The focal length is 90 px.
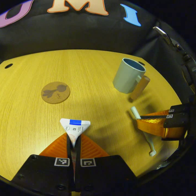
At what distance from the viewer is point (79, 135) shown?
12.2 cm

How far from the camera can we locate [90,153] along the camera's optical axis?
0.085 metres

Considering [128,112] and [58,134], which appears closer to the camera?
[58,134]

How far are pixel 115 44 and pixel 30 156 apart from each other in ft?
2.228

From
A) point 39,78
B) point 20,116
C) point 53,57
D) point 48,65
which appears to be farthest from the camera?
point 53,57

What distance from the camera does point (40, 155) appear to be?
5.6 centimetres

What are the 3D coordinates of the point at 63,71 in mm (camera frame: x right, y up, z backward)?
(-108, 99, -257)

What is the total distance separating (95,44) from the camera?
0.467 m

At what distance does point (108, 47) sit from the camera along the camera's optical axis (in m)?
0.507

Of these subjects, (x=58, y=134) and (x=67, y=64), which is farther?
(x=67, y=64)

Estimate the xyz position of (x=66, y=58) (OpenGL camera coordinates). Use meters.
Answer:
(-0.130, 0.201, -0.330)

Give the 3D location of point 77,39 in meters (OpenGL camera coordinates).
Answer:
(-0.095, 0.399, -0.401)

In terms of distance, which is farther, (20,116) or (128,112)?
(128,112)

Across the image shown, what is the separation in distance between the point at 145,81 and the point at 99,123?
0.447 feet

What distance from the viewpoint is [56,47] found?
39.8 centimetres

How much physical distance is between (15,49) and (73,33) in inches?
14.48

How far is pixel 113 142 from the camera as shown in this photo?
15.3 cm

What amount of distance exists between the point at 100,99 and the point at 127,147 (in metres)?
0.143

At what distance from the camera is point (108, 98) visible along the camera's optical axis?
222mm

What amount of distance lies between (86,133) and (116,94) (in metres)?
0.139

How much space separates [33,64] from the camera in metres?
0.267

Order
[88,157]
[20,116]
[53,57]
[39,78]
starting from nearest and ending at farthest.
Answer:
[88,157] → [20,116] → [39,78] → [53,57]

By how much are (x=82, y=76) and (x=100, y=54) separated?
0.265 meters
